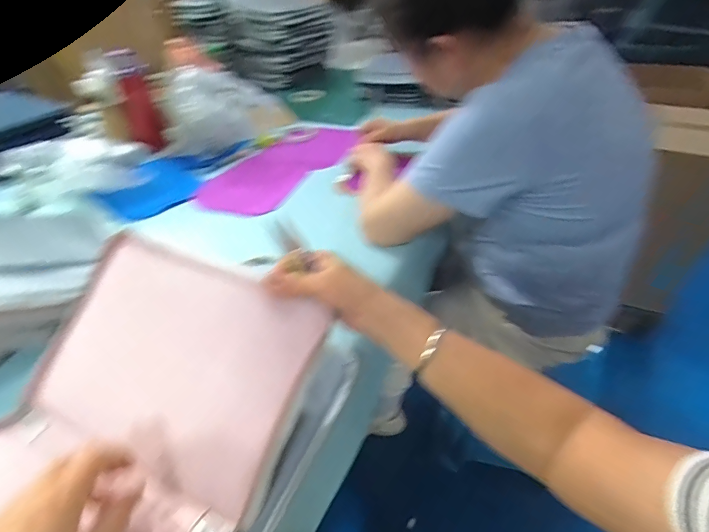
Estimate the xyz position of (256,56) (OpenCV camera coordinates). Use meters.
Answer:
(-0.335, -0.720, 1.361)

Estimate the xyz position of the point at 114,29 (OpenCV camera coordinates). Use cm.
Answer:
(-101.3, -99.7, 167.0)

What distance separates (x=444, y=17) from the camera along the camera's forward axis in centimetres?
48.9

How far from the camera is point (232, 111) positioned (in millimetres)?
933

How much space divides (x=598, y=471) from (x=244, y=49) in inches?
58.31

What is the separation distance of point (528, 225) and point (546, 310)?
0.171 meters

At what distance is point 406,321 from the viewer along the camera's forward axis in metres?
0.397

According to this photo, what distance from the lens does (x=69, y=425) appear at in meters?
0.396

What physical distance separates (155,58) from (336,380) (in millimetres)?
1915

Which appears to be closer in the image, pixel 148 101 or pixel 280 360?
pixel 280 360

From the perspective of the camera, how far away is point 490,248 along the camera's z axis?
69.7 centimetres

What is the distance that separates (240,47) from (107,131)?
57.6 centimetres

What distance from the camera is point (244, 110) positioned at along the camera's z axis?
3.125 feet

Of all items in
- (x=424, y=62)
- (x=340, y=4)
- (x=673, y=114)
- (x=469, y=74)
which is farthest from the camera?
(x=340, y=4)

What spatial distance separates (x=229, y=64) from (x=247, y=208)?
0.818 meters

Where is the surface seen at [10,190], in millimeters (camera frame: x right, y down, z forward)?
(-702, -154, 808)

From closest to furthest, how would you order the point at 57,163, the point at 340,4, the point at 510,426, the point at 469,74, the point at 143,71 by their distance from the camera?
the point at 510,426 → the point at 469,74 → the point at 57,163 → the point at 143,71 → the point at 340,4

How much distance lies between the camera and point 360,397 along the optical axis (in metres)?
0.596

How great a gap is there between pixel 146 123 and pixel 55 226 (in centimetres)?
44.3

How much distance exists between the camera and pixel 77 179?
2.565ft

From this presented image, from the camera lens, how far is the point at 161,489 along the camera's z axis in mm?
347

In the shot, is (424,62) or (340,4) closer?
(424,62)

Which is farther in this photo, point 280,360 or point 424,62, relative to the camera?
point 424,62
